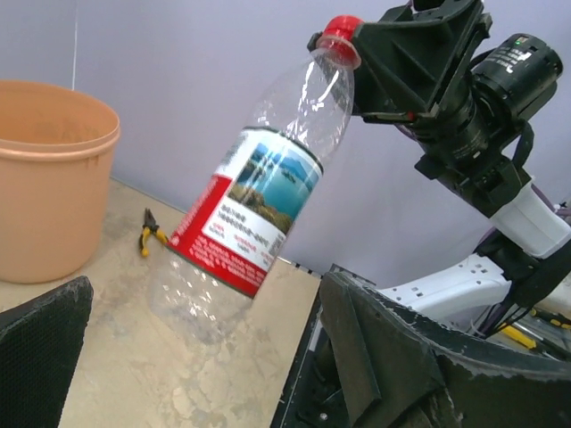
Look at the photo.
If someone named the wrong side of the red cap located at 342,26 for the bottle located at 228,236 from the camera's view, which side would the error say: left or right? Format: JSON

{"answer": "right"}

If the red cap located at 342,26 and the bottle located at 228,236 were packed into a tray keeping their left-to-right order from the photo, which end would the bottle located at 228,236 go in, left or right? Format: JSON

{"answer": "left"}

